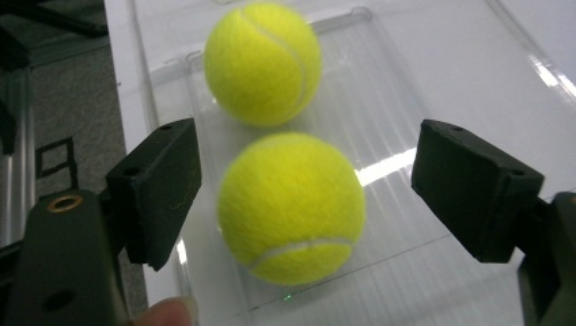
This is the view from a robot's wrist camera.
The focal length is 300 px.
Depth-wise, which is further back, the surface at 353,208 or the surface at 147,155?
The surface at 353,208

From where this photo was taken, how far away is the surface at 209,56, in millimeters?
Approx. 157 mm

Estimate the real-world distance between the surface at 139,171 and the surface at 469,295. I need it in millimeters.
Approx. 169 mm

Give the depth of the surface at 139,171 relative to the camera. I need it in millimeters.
Approx. 74 mm

